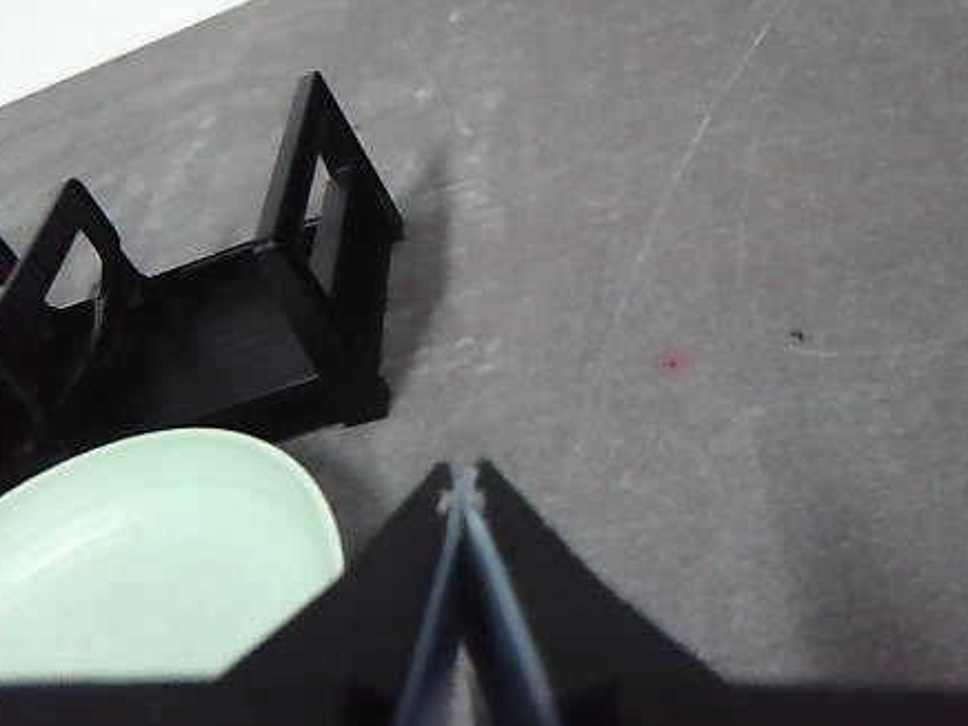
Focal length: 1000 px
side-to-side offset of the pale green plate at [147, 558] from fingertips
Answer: left by 10.2 centimetres
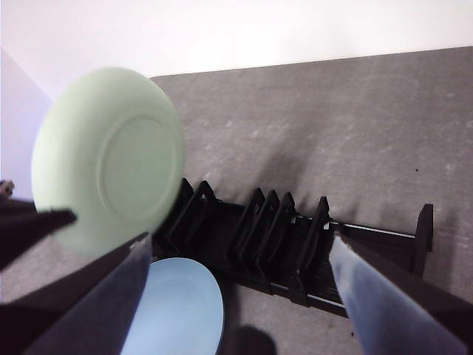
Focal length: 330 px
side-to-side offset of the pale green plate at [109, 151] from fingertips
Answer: left by 12.9 centimetres
